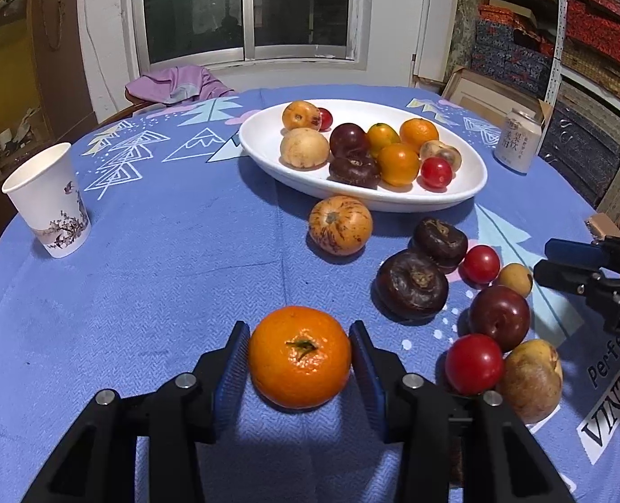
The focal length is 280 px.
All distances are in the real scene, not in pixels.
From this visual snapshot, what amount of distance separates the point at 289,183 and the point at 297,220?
0.029 meters

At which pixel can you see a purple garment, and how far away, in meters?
[177, 82], 0.800 meters

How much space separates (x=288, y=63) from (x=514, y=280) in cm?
136.5

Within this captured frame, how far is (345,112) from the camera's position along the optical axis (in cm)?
34.6

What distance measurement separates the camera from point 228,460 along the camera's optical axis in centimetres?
9.3

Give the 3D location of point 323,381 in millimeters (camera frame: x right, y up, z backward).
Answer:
(5, -48, -95)

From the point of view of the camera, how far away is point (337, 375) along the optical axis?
0.321 ft

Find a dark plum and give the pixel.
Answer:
(499, 318)

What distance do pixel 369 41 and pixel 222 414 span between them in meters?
1.558

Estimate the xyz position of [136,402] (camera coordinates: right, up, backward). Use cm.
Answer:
(-5.4, -4.7, -6.5)

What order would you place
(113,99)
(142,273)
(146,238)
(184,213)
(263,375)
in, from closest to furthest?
(263,375) → (142,273) → (146,238) → (184,213) → (113,99)

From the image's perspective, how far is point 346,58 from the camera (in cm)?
123.0

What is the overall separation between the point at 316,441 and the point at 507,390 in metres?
0.095

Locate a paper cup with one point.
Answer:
(51,198)

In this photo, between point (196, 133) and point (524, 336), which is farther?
point (196, 133)

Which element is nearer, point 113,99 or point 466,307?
point 466,307

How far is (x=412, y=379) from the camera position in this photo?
74 mm

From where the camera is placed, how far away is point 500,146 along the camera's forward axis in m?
0.330

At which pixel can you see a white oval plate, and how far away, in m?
(267, 144), 0.273 m

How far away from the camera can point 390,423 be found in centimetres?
6.1

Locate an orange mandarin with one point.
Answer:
[300, 357]

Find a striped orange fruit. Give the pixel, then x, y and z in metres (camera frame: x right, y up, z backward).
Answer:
(339, 225), at (0.018, 0.015, -0.164)

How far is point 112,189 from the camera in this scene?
9.59 inches
